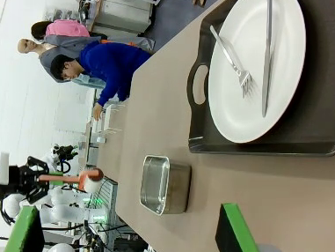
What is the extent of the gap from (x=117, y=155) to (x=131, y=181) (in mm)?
1146

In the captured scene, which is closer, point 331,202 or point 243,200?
point 331,202

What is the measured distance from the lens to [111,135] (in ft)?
8.452

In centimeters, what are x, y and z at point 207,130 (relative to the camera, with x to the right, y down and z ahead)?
(7.9, 0.8, 63.3)

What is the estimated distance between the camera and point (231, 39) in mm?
563

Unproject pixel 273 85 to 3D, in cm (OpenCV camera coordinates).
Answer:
(15.3, -5.7, 43.9)

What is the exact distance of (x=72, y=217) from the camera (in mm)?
2125

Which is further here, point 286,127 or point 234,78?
point 234,78

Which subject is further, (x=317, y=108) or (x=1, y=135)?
(x=1, y=135)

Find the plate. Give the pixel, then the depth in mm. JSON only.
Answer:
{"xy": [259, 64], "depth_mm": 482}

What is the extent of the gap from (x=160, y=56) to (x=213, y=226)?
62.3cm

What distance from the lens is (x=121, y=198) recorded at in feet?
3.886

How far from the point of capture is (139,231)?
92.9 centimetres

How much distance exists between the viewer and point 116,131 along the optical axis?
236.6 centimetres

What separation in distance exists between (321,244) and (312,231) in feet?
0.068

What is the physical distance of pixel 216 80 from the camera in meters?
0.589

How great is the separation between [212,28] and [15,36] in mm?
4180

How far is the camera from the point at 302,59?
374 mm
